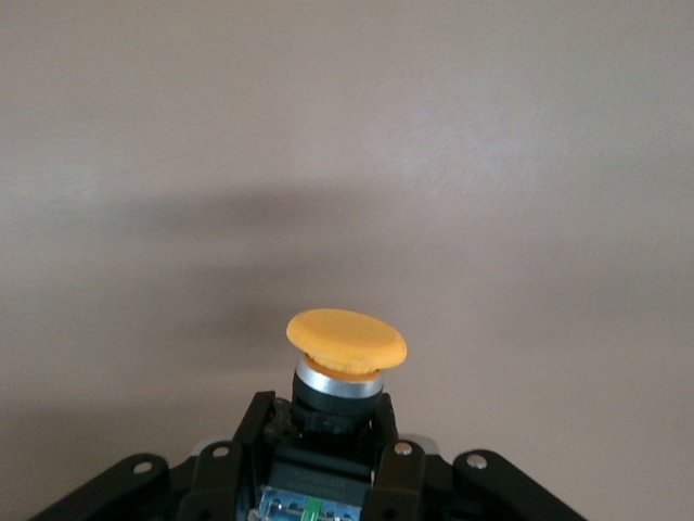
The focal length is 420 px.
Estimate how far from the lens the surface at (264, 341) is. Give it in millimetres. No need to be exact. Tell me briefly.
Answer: Close to 337 millimeters.
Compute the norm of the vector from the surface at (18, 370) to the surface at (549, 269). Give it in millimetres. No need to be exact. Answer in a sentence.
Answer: My estimate is 438 millimeters.
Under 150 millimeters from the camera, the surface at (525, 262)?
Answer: No.
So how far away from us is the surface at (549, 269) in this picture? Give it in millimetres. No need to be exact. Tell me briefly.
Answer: Maybe 321 millimeters.
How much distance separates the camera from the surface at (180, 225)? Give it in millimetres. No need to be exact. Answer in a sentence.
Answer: It's roughly 321 millimeters from the lens.
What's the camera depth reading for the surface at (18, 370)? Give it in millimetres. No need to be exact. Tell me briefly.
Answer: Close to 346 millimeters.
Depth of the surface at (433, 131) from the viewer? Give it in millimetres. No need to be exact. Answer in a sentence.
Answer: I'd say 303 millimeters.
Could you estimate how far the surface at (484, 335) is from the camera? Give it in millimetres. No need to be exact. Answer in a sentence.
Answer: The surface at (484, 335) sits about 332 millimeters away.
